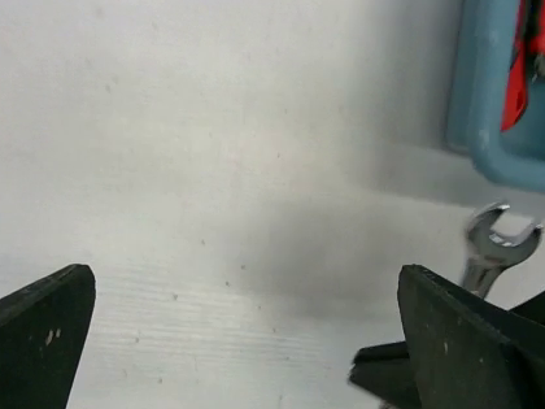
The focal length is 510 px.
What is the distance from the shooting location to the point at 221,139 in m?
0.327

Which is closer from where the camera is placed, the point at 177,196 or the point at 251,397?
the point at 177,196

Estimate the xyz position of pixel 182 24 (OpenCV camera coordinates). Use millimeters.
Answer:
(-56, -111, 314)

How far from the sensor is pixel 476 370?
95 millimetres

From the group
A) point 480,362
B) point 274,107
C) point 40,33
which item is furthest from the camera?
point 274,107

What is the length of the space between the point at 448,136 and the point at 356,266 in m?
0.111

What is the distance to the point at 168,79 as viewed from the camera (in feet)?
1.024

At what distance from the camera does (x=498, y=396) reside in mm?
86

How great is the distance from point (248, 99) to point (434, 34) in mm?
159

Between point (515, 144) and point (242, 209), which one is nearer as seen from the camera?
point (242, 209)

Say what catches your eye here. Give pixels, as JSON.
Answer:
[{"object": "held wrench", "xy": [495, 246]}]

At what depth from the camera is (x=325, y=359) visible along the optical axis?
0.365 metres

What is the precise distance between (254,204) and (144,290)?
9.0 centimetres

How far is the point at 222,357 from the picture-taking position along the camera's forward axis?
335 mm

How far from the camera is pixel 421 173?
0.388 meters

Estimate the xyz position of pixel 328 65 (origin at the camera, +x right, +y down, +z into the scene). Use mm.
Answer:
(39, -96, 353)

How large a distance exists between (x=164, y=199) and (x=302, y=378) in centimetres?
16.1

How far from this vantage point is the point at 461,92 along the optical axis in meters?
0.312
